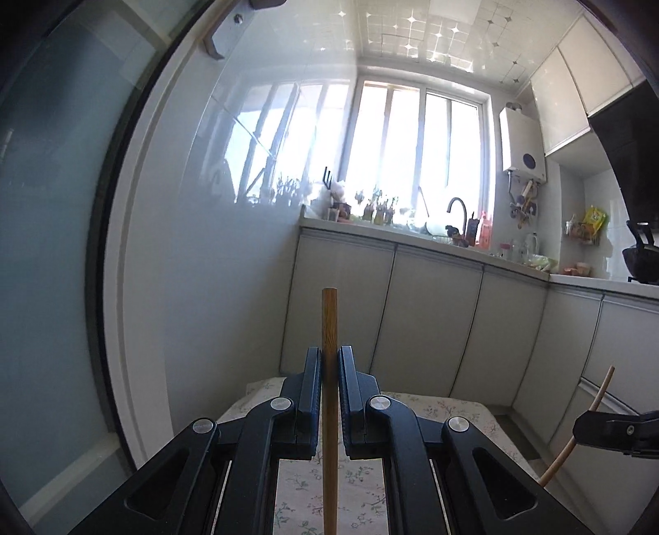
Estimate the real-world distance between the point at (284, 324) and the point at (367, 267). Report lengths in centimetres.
42.4 centimetres
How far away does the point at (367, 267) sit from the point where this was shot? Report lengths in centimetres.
100.7 centimetres
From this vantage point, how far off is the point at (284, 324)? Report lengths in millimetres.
1081 millimetres
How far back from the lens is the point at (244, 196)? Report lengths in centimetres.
54.5 centimetres
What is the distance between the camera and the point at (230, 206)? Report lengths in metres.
0.498 metres
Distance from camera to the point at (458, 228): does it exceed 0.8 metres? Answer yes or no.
yes
